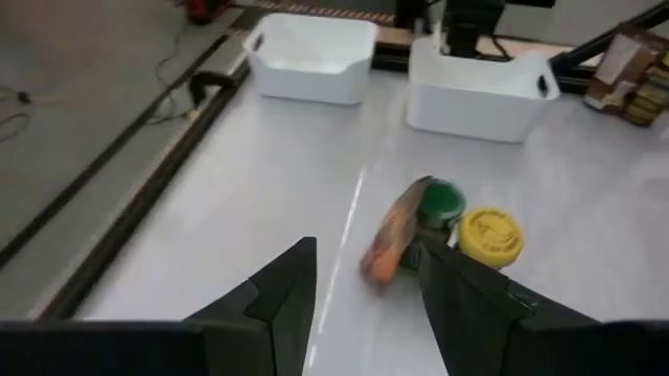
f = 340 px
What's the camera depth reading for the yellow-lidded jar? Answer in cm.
Approximately 26.0 cm
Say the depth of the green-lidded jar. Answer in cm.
Approximately 28.3 cm
